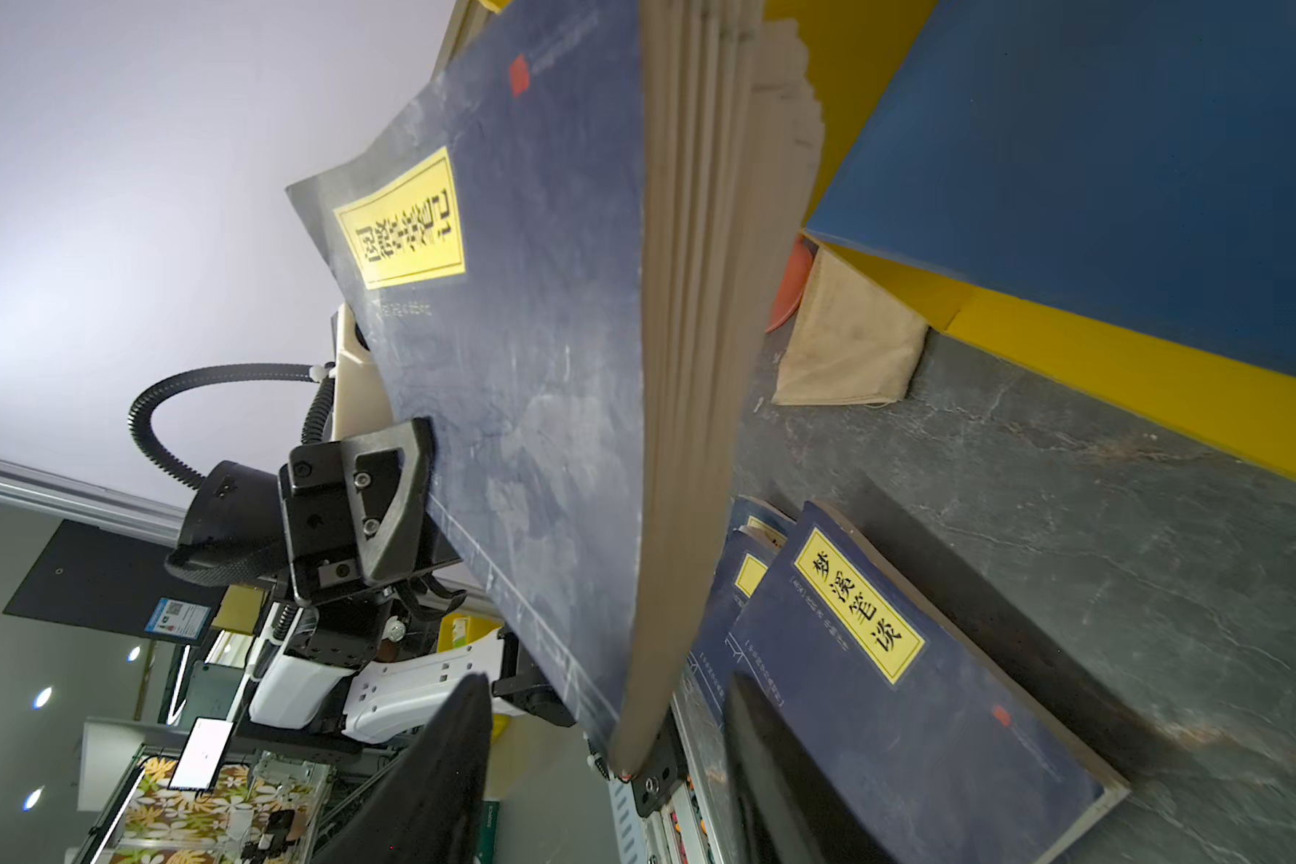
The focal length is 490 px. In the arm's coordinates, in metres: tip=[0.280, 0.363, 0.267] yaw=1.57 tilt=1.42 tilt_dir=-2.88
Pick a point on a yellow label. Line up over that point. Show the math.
Yellow label: at (401, 226)
Spot straight below the gripper: (613, 703)
Error right in the image ~ 0.001 m
Error up in the image ~ 0.116 m
Image right, in the arm's axes = (cos(yaw), sin(yaw)) = (cos(1.57), sin(1.57)) = (0.001, 1.000)
Image up, in the arm's axes = (-sin(yaw), cos(yaw)) = (-1.000, 0.001)
Move = error right * image right + error up * image up = 0.001 * (0.001, 1.000) + 0.116 * (-1.000, 0.001) = (-0.116, 0.001) m
Target = tip + move = (0.280, 0.363) + (-0.116, 0.001) = (0.164, 0.364) m
Distance to move = sqrt((-0.116)**2 + 0.001**2) = 0.116 m
Lined up to begin with (within 0.02 m)? 0.116 >= 0.02, so no
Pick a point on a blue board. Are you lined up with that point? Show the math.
Blue board: at (1070, 165)
Spot straight below the gripper: (613, 703)
Error right in the image ~ 0.119 m
Error up in the image ~ 0.135 m
Image right, in the arm's axes = (cos(yaw), sin(yaw)) = (cos(1.57), sin(1.57)) = (0.001, 1.000)
Image up, in the arm's axes = (-sin(yaw), cos(yaw)) = (-1.000, 0.001)
Move = error right * image right + error up * image up = 0.119 * (0.001, 1.000) + 0.135 * (-1.000, 0.001) = (-0.135, 0.119) m
Target = tip + move = (0.280, 0.363) + (-0.135, 0.119) = (0.145, 0.482) m
Distance to move = sqrt((-0.135)**2 + 0.119**2) = 0.180 m
Lined up (within 0.02 m)? 0.180 >= 0.02, so no
